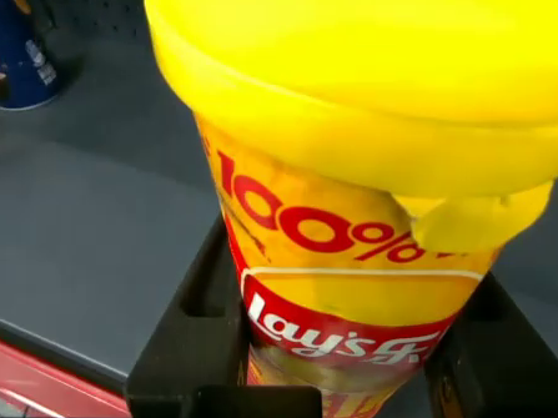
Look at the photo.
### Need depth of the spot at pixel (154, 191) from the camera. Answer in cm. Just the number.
31

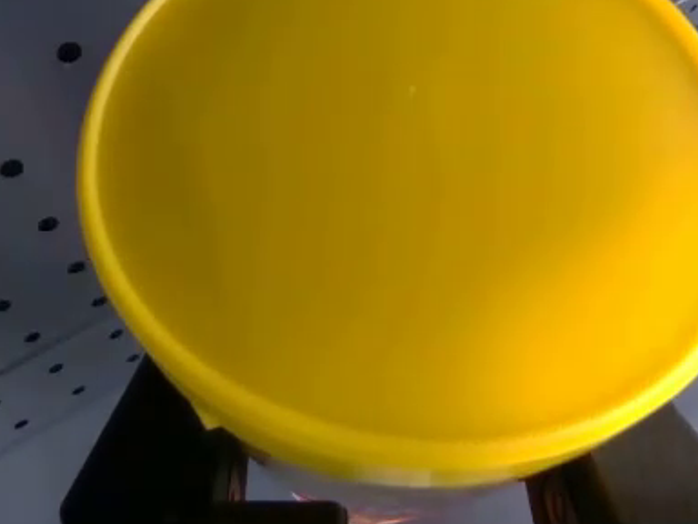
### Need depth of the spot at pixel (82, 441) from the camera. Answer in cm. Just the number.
24

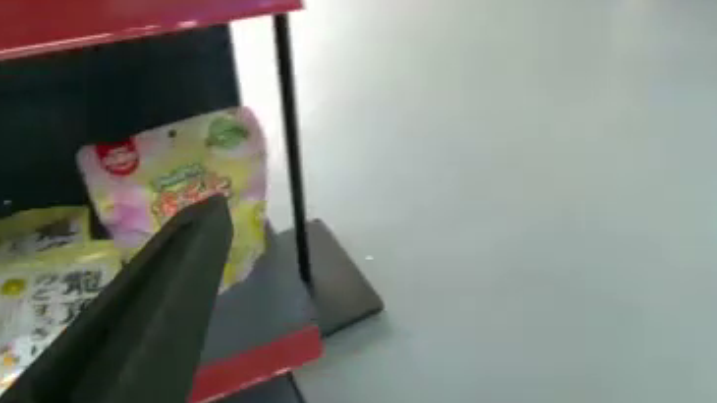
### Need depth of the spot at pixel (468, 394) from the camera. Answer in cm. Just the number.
121

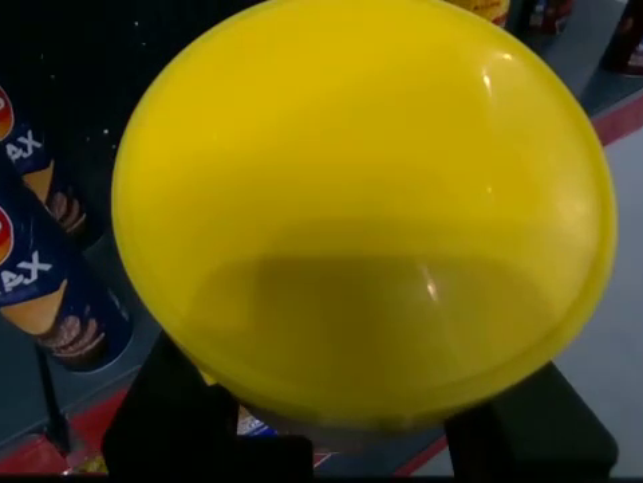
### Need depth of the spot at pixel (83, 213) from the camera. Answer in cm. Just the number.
39

